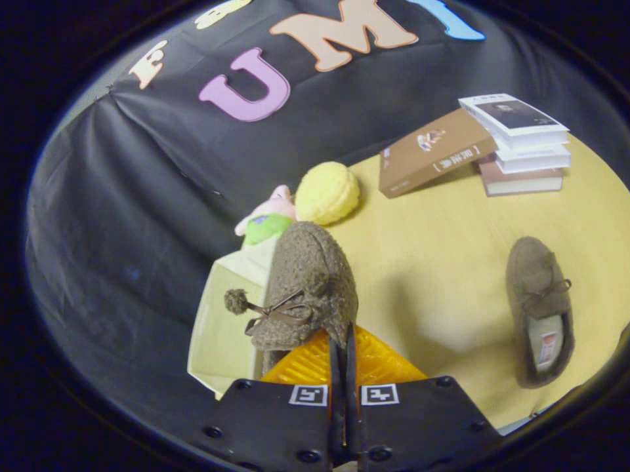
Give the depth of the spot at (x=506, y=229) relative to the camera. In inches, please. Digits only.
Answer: 9.6
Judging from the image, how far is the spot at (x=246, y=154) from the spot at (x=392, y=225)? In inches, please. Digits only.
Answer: 26.1
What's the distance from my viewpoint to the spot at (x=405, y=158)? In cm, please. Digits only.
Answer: 41.4
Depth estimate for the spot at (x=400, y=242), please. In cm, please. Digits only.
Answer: 37.1
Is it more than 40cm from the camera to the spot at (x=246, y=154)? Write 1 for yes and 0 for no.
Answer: 1
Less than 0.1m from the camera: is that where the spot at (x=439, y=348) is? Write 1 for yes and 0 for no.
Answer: 0
